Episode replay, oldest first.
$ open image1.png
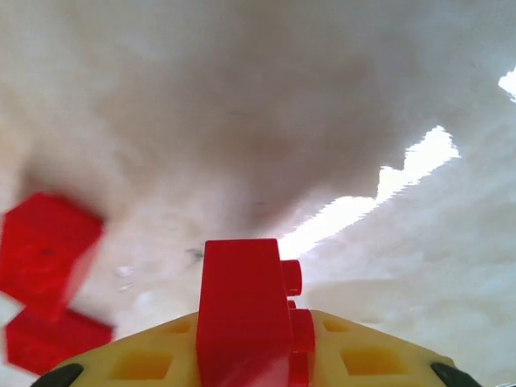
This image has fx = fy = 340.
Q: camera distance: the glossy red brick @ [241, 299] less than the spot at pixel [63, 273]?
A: Yes
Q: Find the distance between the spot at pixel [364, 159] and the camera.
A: Roughly 109 millimetres
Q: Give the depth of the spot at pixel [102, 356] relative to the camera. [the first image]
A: Roughly 66 millimetres
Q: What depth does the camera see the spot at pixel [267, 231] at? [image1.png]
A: Roughly 130 millimetres
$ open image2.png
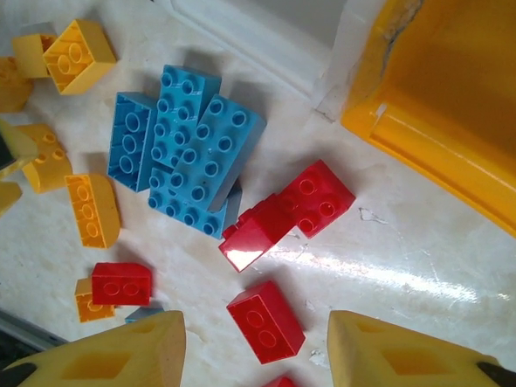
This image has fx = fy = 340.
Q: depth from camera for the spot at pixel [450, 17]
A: Roughly 154 millimetres
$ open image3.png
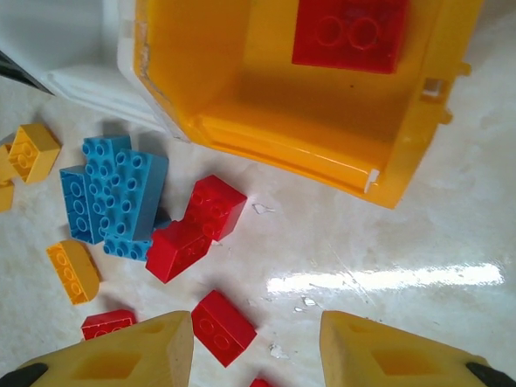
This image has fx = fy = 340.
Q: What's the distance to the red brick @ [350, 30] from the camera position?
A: Roughly 155 millimetres
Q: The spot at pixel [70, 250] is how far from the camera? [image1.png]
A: Roughly 131 millimetres
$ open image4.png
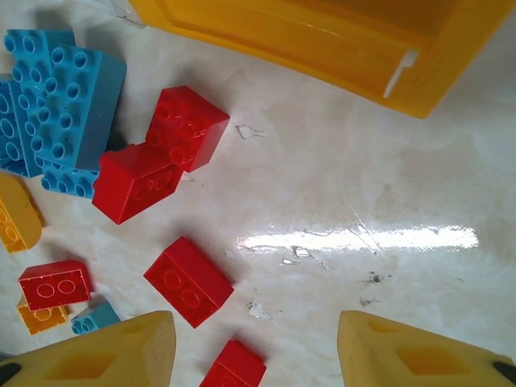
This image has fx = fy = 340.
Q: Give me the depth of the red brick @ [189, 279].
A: Roughly 205 millimetres
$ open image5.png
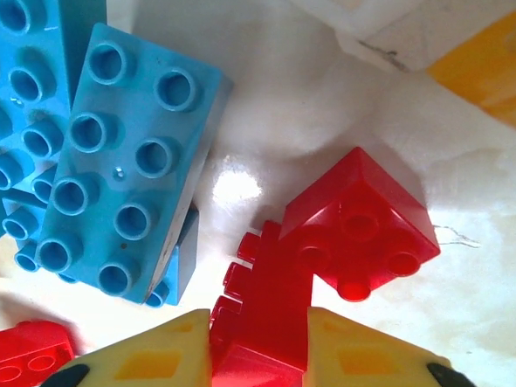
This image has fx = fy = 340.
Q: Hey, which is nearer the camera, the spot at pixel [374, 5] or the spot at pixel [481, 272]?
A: The spot at pixel [374, 5]
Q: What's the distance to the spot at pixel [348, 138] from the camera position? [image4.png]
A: Roughly 159 millimetres
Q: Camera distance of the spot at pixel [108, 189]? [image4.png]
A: Roughly 167 millimetres
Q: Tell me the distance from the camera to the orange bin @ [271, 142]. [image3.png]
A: Roughly 167 millimetres
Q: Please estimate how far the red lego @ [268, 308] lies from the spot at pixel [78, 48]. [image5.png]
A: Roughly 81 millimetres
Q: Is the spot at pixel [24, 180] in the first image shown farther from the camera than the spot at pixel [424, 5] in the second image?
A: Yes
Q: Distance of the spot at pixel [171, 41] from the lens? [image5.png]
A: Roughly 93 millimetres
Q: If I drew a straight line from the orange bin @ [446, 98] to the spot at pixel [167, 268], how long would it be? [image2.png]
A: Roughly 235 millimetres
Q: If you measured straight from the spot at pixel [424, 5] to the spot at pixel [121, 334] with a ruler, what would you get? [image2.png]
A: Roughly 120 millimetres
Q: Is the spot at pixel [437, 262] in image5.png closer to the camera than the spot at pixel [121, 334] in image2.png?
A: No
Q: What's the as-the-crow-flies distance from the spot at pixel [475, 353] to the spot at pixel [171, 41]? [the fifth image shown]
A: Roughly 157 millimetres
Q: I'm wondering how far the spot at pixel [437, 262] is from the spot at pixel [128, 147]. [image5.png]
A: Roughly 102 millimetres
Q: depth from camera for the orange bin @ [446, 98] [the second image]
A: Roughly 163 millimetres
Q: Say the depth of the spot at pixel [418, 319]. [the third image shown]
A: Roughly 203 millimetres
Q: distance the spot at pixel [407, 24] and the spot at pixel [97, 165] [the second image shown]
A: Roughly 267 millimetres
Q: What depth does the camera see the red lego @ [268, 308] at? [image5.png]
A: Roughly 88 millimetres
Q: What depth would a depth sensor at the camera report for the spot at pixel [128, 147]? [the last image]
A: Roughly 80 millimetres
